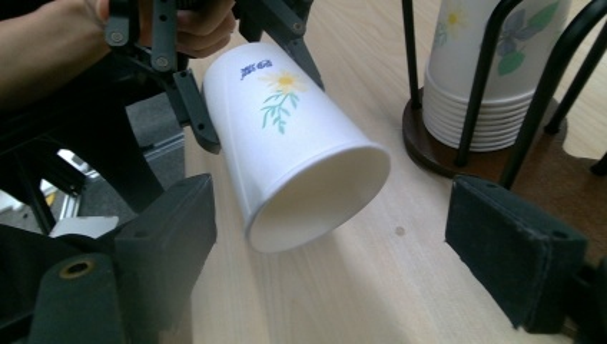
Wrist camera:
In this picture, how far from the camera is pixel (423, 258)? Its depth is about 0.190 meters.
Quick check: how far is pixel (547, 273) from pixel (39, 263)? I get 0.380 meters.
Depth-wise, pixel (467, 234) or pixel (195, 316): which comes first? Going with pixel (467, 234).
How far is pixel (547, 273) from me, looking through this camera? It's 0.061 meters away.
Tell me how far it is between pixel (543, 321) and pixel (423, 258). Roughly 0.128 meters in a straight line.
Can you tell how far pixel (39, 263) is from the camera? Pixel (39, 263) sits about 0.290 meters away.
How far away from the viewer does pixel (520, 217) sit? Around 0.068 meters.
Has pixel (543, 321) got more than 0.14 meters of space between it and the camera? no
